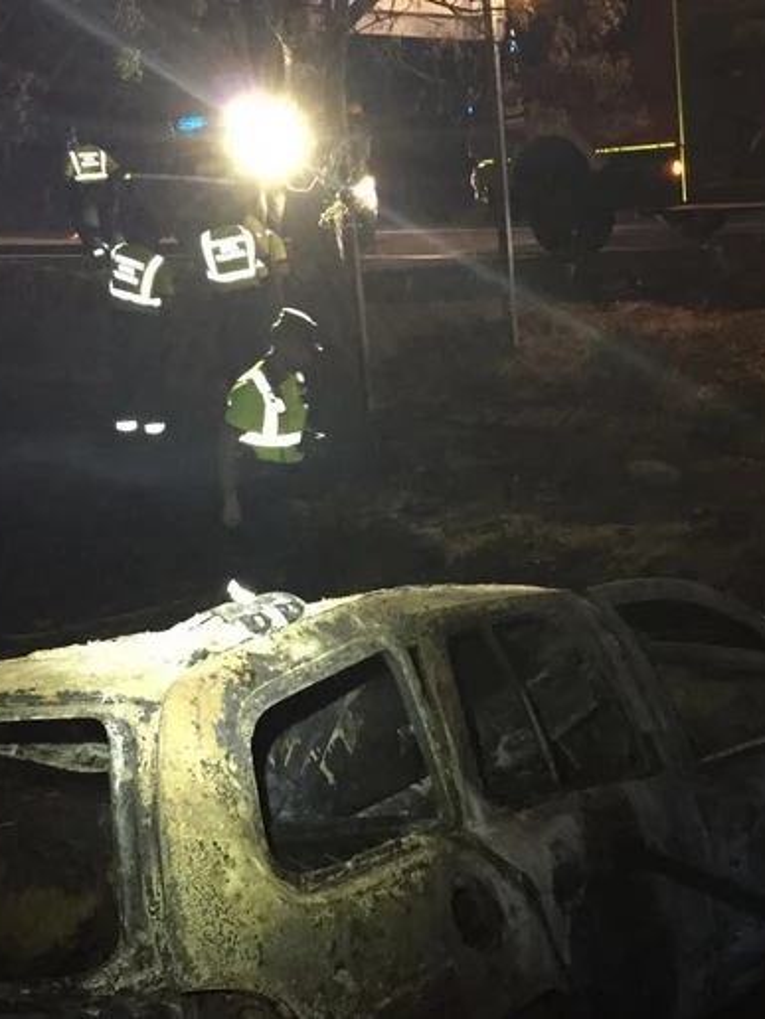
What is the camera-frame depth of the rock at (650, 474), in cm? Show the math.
Opposite edges: (626, 468), (681, 477)
Real size across the line of sight ≈ 36.5 cm
Size in pixels = sqrt((681 - 626)^2 + (477 - 468)^2) = 56 px
Focal length ≈ 1570 px
Distance from the camera = focal length * real size / size in pixels = 1570 * 36.5 / 56 = 1023.3 cm
